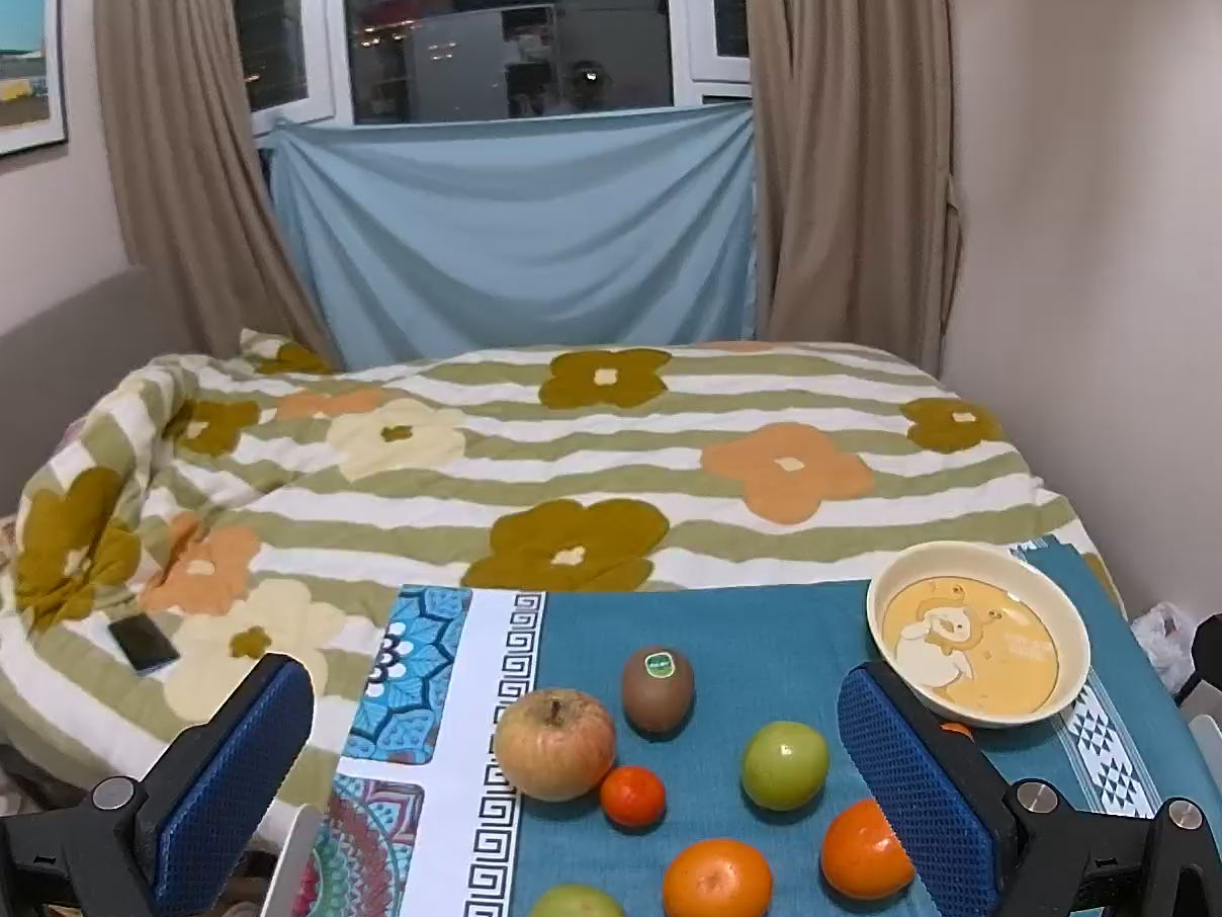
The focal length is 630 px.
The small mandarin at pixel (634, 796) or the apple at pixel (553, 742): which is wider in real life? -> the apple
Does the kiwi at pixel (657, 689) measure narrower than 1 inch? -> no
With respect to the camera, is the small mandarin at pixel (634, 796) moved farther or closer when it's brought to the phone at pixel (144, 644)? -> farther
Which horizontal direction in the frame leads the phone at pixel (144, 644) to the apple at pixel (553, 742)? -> right
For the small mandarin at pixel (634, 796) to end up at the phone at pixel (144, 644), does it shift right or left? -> left
